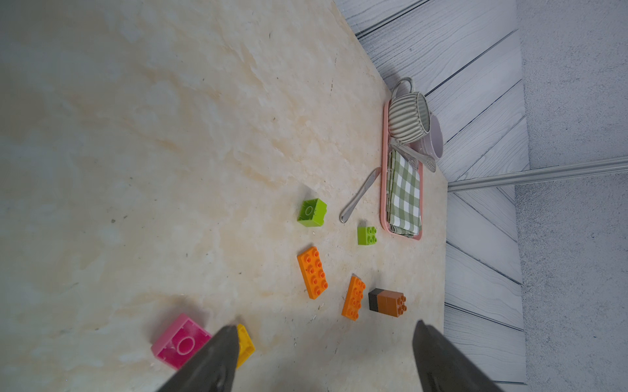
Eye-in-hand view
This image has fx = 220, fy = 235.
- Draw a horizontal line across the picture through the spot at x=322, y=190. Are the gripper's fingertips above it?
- no
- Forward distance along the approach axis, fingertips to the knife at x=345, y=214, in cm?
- ~27.9cm
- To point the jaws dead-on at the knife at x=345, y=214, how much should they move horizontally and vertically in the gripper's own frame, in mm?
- right by 43mm, down by 98mm
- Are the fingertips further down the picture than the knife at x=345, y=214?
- yes
